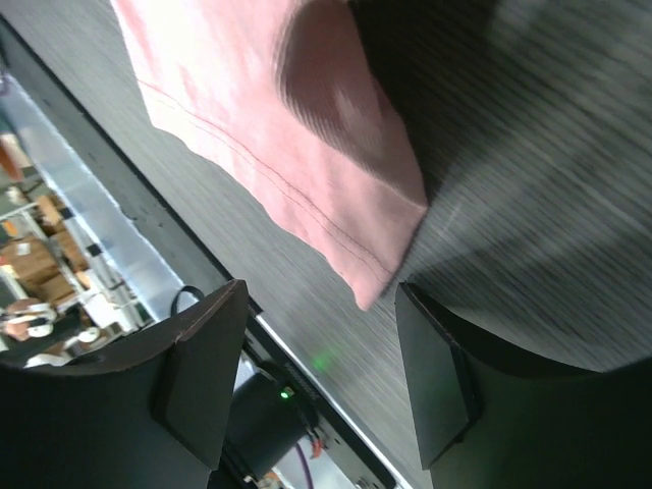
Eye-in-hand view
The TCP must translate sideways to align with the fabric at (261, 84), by 2 centimetres left.
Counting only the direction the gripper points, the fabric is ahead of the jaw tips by 5 centimetres.
